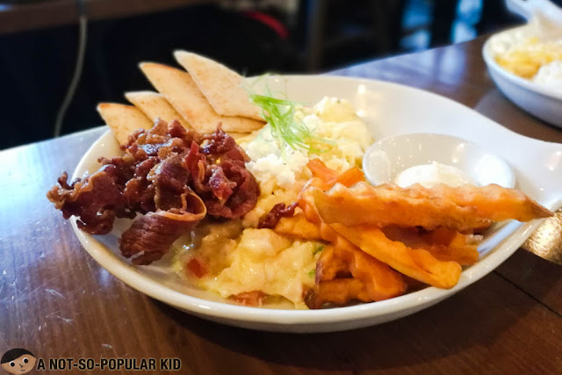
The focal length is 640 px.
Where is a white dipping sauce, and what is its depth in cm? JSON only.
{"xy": [433, 176], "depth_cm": 30.1}
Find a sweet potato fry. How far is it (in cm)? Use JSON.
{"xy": [422, 205], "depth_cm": 24.4}
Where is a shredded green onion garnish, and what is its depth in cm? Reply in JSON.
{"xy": [288, 124], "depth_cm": 33.2}
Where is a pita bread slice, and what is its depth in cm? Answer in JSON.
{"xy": [192, 100], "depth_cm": 37.5}
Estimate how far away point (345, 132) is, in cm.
34.8
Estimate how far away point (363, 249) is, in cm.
24.6
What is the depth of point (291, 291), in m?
0.26
